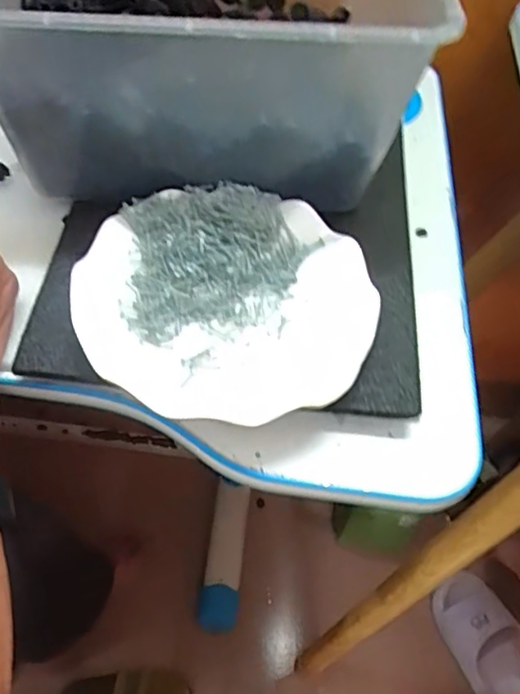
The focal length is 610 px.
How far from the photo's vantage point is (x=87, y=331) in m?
0.35

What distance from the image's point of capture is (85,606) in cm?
78.4

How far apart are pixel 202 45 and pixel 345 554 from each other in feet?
2.60

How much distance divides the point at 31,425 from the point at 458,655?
0.74m

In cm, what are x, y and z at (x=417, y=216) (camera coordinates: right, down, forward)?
(12.4, -10.3, 50.2)

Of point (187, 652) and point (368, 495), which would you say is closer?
point (368, 495)

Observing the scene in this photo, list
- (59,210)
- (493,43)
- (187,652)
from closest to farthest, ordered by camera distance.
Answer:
(59,210), (493,43), (187,652)

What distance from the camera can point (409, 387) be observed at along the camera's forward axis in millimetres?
374

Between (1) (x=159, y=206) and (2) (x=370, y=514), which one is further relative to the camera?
(2) (x=370, y=514)

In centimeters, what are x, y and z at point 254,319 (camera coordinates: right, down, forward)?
(-0.4, -1.7, 39.3)

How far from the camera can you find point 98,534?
0.96m

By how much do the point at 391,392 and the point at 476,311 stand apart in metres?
0.62

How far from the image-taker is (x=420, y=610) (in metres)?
0.93

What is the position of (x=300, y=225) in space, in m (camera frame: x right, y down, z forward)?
(0.027, -0.082, 0.423)

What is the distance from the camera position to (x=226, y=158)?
0.41 m

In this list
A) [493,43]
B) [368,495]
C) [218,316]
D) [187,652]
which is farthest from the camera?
[187,652]

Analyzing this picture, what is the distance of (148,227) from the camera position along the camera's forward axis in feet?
1.33

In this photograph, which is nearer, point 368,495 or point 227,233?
point 368,495

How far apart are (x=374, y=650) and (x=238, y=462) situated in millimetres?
719

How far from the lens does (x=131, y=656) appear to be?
0.86m

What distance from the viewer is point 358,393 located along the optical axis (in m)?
0.37

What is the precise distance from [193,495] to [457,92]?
0.68 metres

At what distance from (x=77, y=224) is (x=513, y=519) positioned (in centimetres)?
44.1
